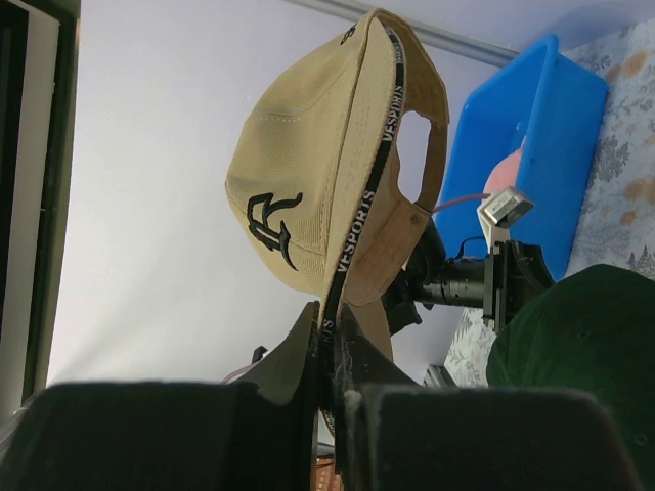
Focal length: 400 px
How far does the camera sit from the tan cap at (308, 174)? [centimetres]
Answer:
Approximately 14.5 centimetres
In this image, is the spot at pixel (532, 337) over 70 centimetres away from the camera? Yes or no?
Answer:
No
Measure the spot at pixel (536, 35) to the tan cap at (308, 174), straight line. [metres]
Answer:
Approximately 0.777 metres
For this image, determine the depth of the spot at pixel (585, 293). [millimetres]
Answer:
Approximately 296 millimetres
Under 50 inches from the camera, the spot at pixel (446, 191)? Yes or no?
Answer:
Yes
